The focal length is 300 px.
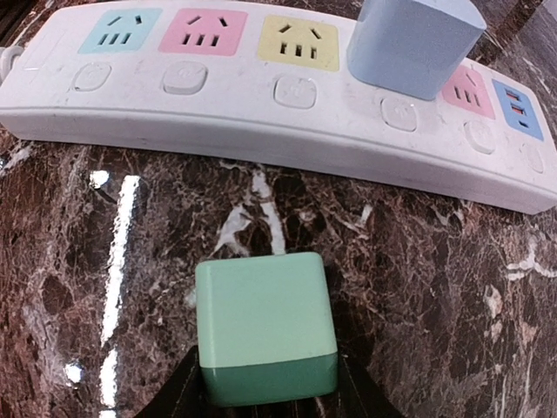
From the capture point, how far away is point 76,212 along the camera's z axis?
0.112 m

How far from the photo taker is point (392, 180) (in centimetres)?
12.0

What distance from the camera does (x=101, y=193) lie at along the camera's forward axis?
0.116 meters

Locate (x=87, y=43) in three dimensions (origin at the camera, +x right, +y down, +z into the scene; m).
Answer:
(-0.085, -0.078, 0.106)

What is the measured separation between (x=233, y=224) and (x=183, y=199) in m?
0.023

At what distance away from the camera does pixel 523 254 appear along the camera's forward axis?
0.407ft

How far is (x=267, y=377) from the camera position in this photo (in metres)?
0.076

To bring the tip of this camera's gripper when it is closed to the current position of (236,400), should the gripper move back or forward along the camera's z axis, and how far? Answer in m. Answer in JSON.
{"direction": "back", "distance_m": 0.020}

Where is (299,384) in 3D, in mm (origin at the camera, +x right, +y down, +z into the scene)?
(9, 51, 77)

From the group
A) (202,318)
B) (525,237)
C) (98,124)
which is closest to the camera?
(202,318)

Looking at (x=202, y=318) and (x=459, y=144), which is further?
(x=459, y=144)

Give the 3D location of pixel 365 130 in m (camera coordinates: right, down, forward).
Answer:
(0.034, -0.029, 0.101)

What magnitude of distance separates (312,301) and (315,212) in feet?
0.147

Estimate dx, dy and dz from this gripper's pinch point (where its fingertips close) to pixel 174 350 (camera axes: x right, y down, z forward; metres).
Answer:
(-0.036, 0.000, 0.005)

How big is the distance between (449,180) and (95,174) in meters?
0.155

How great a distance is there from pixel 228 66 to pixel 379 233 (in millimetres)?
92

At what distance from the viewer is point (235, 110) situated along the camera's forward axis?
0.324 ft

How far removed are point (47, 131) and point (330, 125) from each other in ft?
0.408

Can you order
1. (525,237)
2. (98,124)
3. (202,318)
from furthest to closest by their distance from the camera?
(525,237)
(98,124)
(202,318)

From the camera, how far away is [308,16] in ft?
0.395

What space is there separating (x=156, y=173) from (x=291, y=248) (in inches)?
2.56

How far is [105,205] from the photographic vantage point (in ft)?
0.374

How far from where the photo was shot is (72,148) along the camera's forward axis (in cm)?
12.1

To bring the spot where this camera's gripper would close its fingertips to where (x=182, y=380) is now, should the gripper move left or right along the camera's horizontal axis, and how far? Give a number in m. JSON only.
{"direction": "left", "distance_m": 0.024}

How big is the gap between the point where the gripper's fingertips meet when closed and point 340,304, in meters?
0.035
